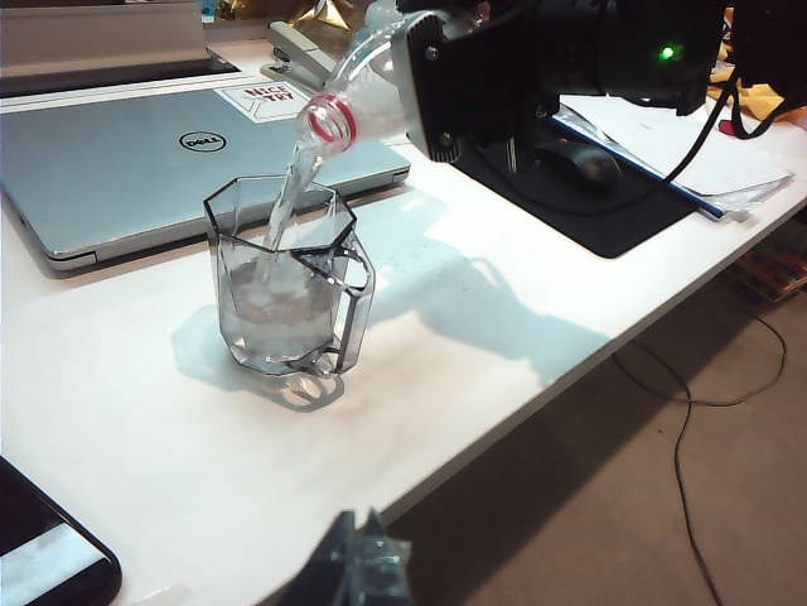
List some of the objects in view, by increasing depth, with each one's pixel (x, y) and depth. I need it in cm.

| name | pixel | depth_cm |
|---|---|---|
| black smartphone | [47, 558] | 24.6 |
| clear glass mug | [304, 303] | 31.8 |
| silver Dell laptop | [92, 183] | 44.6 |
| black mouse pad | [609, 224] | 58.0 |
| black computer mouse | [590, 166] | 62.0 |
| gray stapler | [299, 59] | 69.4 |
| white paper sheet | [661, 138] | 75.5 |

